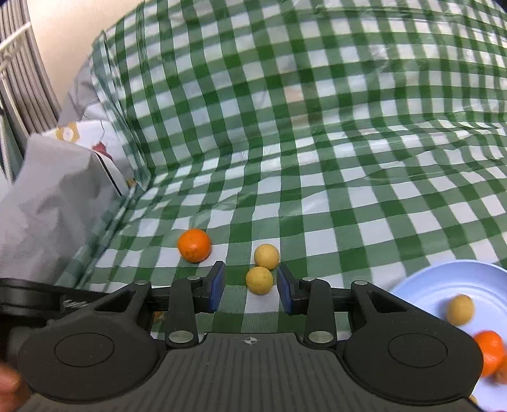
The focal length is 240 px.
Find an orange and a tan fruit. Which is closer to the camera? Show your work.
Orange: at (194, 243), depth ≈ 26.3 cm
Tan fruit: at (259, 278), depth ≈ 21.8 cm
Depths: 21.8 < 26.3
Closer: tan fruit
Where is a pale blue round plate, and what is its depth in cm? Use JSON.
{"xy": [428, 289], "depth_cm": 15.0}
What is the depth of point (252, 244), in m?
0.273
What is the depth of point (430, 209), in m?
0.222
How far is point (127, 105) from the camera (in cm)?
43.1
